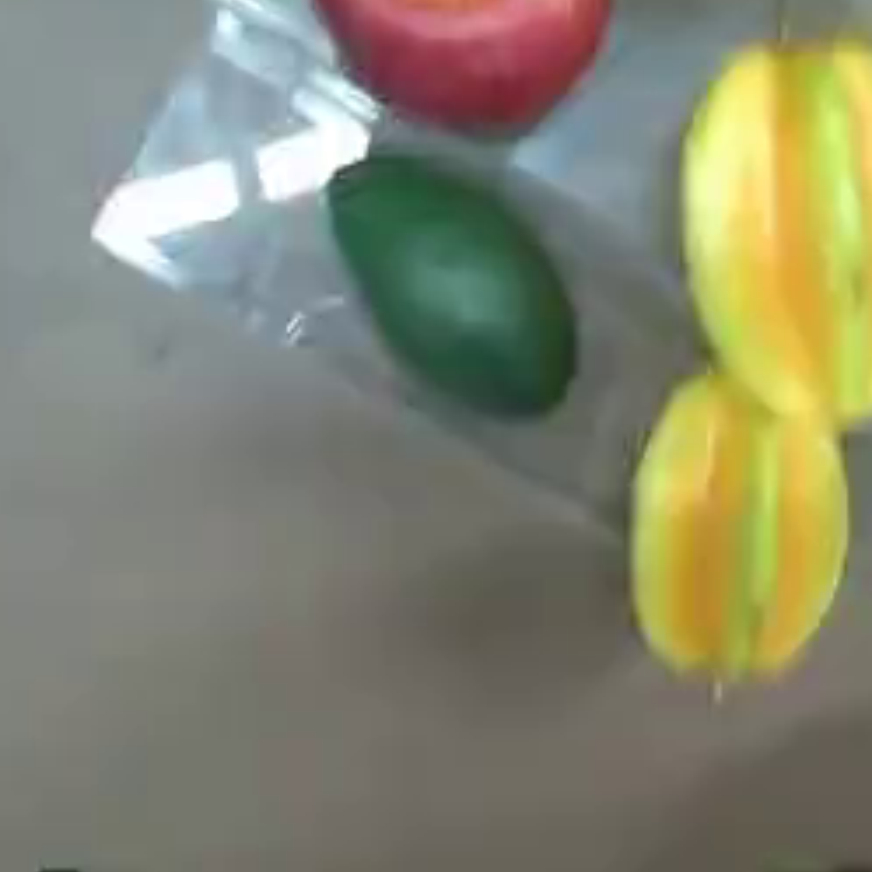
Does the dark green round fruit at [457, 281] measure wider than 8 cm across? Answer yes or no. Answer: No
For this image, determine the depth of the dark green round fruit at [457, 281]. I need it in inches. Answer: Roughly 15.9 in
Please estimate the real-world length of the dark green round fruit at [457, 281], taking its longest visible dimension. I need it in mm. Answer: Roughly 95 mm
